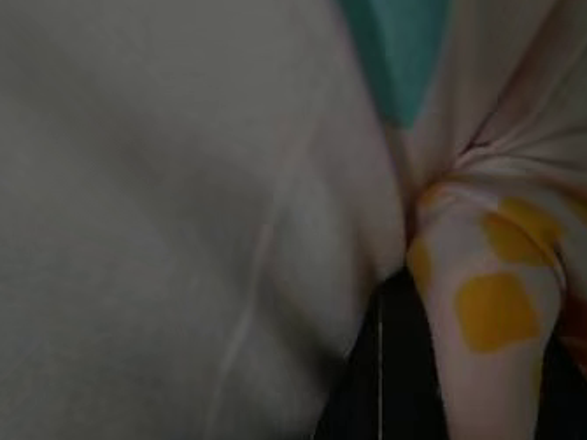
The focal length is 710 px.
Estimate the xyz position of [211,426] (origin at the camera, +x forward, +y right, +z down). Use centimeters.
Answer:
(7.9, -0.8, 2.2)

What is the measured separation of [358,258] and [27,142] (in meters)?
0.037

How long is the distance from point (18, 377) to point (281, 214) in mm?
30

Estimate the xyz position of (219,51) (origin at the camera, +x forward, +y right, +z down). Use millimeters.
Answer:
(76, -8, -18)

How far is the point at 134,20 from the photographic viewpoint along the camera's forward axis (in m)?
0.074

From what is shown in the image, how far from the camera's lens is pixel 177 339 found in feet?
0.251

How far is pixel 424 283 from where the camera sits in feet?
0.257

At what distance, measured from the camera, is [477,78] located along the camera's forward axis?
0.289 feet

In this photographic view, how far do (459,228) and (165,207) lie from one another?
0.033 meters

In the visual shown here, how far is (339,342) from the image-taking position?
84 mm

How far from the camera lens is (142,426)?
0.248 ft

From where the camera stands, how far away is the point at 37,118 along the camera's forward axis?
0.073m

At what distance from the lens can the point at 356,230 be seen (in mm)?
83

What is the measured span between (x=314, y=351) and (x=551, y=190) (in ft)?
0.122

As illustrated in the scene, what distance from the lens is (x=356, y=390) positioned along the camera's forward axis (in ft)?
0.239

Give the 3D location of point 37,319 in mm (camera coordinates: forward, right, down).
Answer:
(72, -24, 9)

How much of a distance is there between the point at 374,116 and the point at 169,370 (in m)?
0.036
